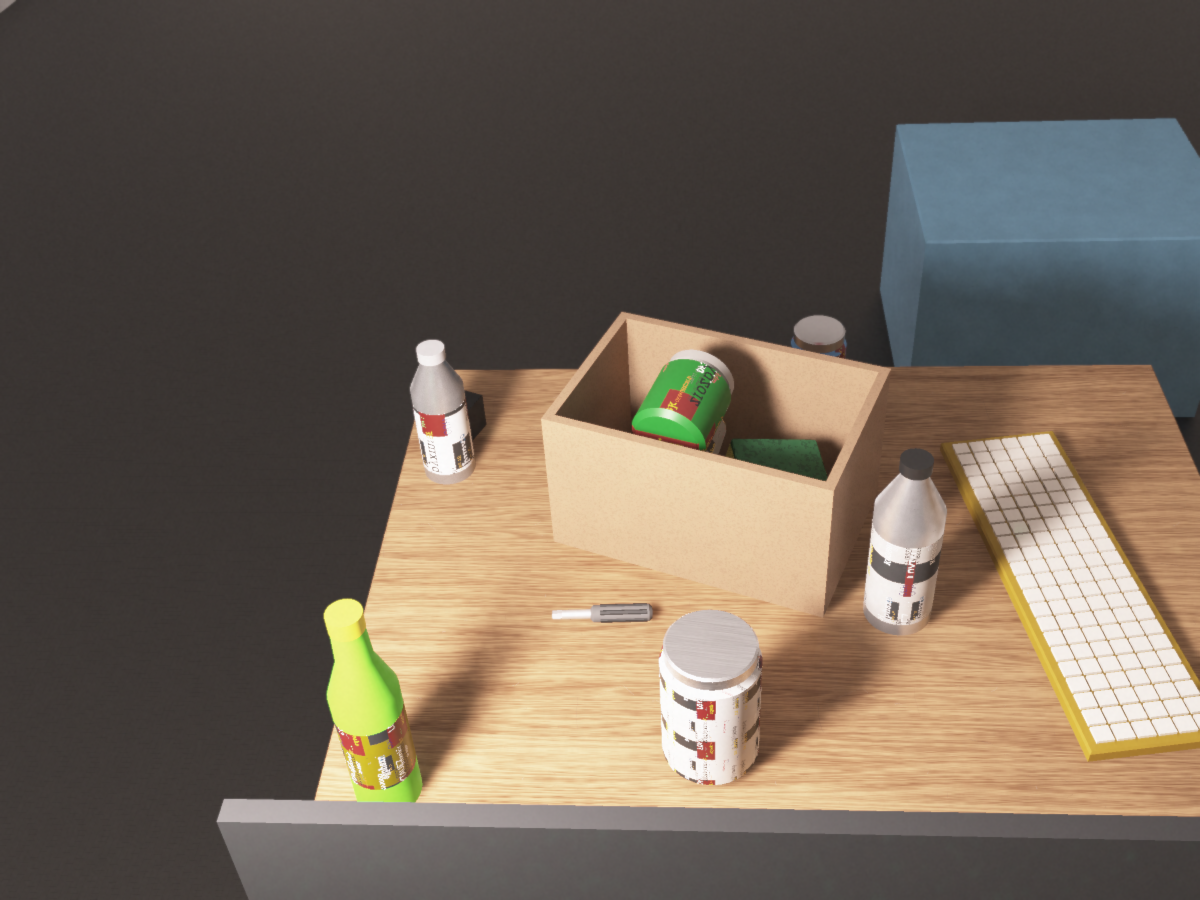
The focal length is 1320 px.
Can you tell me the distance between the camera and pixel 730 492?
1262 mm

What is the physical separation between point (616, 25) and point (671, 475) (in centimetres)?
334.5

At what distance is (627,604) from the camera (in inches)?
51.82

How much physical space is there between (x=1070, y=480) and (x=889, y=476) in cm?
19.1

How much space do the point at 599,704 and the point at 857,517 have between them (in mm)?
340

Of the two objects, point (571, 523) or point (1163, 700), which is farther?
point (571, 523)

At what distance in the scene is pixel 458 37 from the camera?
14.123ft

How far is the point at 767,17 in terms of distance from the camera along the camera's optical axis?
429.6 cm

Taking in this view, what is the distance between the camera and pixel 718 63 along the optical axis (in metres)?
4.045

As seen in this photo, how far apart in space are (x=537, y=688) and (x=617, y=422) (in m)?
0.351

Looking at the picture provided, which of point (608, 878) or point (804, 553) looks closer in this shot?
point (608, 878)

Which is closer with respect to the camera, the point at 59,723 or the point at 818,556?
the point at 818,556

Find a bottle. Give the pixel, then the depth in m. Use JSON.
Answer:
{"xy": [441, 417], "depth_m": 1.437}

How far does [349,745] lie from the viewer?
110.3cm

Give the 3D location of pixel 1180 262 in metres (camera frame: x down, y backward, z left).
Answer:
(-0.344, -2.412, -1.064)

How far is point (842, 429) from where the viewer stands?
1404mm

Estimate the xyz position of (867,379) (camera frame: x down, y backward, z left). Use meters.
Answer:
(-0.072, -1.350, -0.274)

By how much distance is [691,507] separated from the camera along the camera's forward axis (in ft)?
4.255
